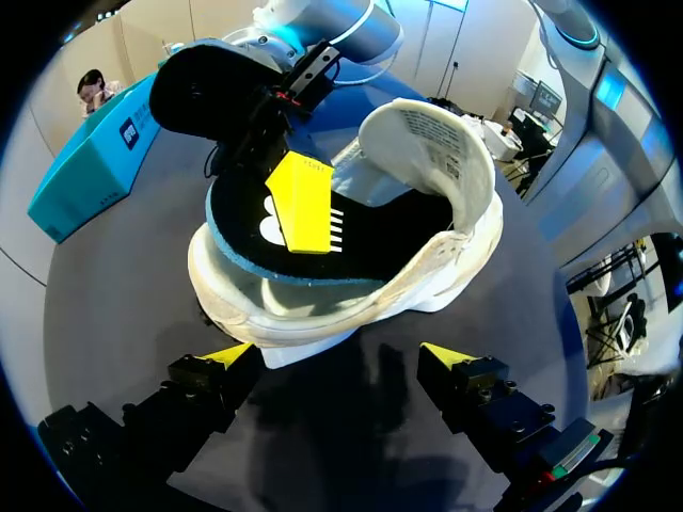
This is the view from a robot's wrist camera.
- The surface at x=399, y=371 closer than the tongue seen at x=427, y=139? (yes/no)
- No.
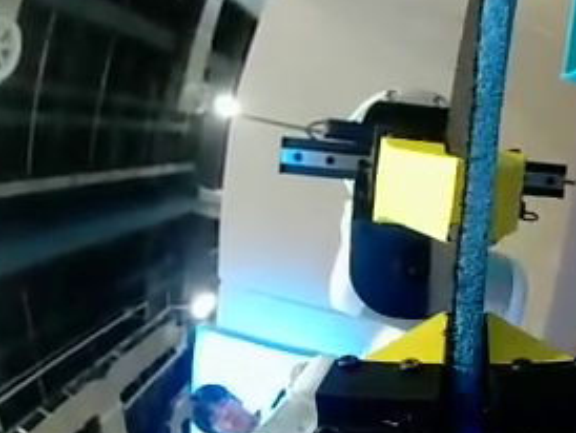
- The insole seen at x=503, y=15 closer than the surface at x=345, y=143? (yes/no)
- Yes.
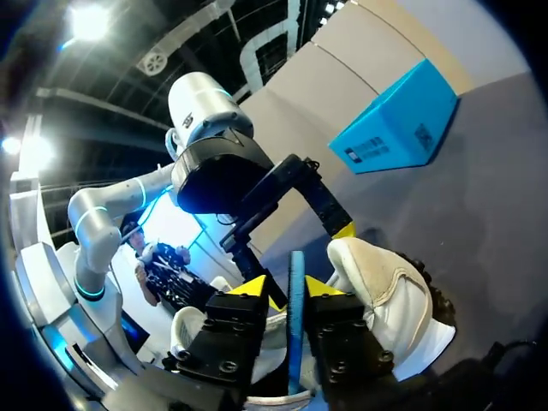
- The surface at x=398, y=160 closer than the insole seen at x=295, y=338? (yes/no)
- No.
